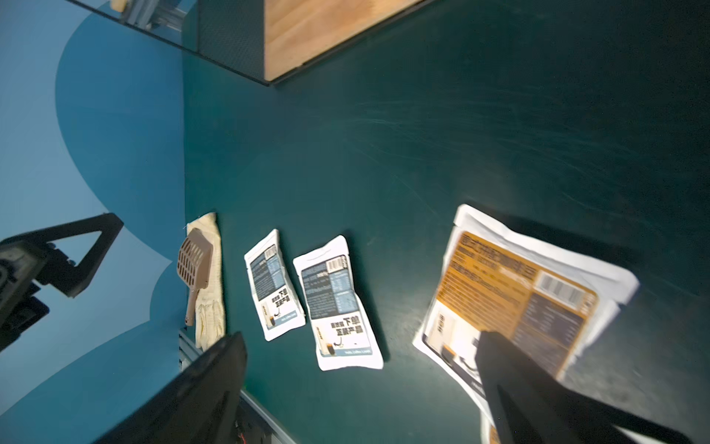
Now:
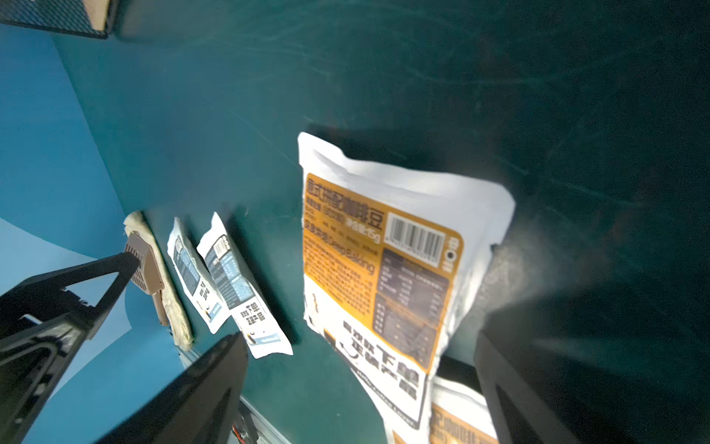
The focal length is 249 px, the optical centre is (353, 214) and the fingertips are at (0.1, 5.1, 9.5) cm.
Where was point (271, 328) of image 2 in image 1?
[366, 341]
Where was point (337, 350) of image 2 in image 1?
[453, 364]
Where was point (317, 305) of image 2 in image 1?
[443, 325]
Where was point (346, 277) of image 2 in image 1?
[489, 306]
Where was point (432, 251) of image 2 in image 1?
[573, 300]
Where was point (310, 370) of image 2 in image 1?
[393, 386]
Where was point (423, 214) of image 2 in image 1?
[569, 276]
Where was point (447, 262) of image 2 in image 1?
[585, 308]
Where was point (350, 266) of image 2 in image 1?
[496, 300]
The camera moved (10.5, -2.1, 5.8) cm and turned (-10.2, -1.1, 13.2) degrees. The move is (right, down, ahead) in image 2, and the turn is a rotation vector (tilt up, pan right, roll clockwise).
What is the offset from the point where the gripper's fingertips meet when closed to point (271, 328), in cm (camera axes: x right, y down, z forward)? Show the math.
Match in image 1: (366, 341)
Lens distortion: small
With the camera's turn undone = (366, 341) rotated by (10.2, 1.1, -13.2) degrees = (392, 284)
Disparity in x = 392 - 271 = 121 px
Pixels from centre = 392 - 353 = 39 px
Depth = (focal length · move right - pixels from centre · move ahead) / disparity = (249 · 10.5 - 39 · 5.8) / 121 = (2614.5 - 226.2) / 121 = 2388.3 / 121 = 19.7 cm
Right of the camera ≈ -6.6 cm
Down from the camera ≈ 8.4 cm
Offset = (right, down, depth) - fingertips = (-6.6, 8.4, 19.7) - (0.1, 5.1, 9.5) = (-6.7, 3.3, 10.2) cm
If I closed now, would that point be between the fingertips? no
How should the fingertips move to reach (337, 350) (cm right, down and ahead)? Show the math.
Match in image 1: (453, 364)
Lens distortion: small
With the camera's turn undone = (453, 364) rotated by (10.2, 1.1, -13.2) degrees = (475, 286)
Disparity in x = 475 - 337 = 138 px
Pixels from centre = 475 - 353 = 122 px
Depth = (focal length · move right - pixels from centre · move ahead) / disparity = (249 · 10.5 - 122 · 5.8) / 138 = (2614.5 - 707.6) / 138 = 1906.9 / 138 = 13.8 cm
Right of the camera ≈ -0.9 cm
Down from the camera ≈ 7.0 cm
Offset = (right, down, depth) - fingertips = (-0.9, 7.0, 13.8) - (0.1, 5.1, 9.5) = (-1.0, 1.9, 4.3) cm
If I closed now, would that point be between the fingertips? no
